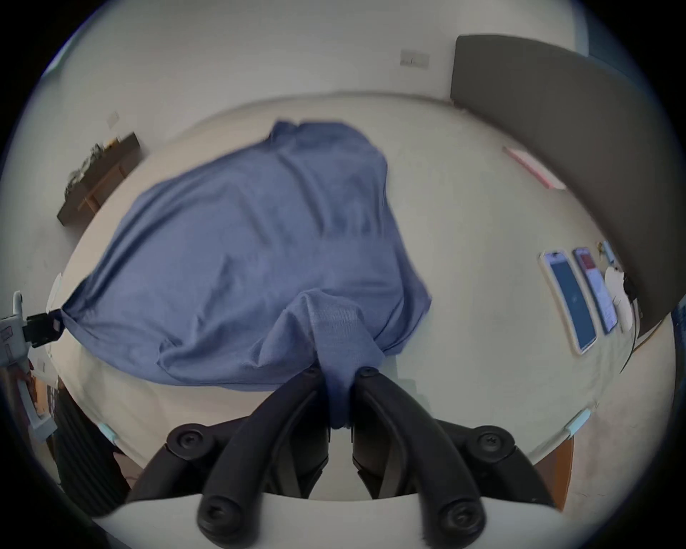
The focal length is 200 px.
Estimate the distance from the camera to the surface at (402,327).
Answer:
Around 6.9 in
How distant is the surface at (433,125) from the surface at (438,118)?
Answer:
Around 5.9 in
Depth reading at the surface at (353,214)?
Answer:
Around 9.5 in
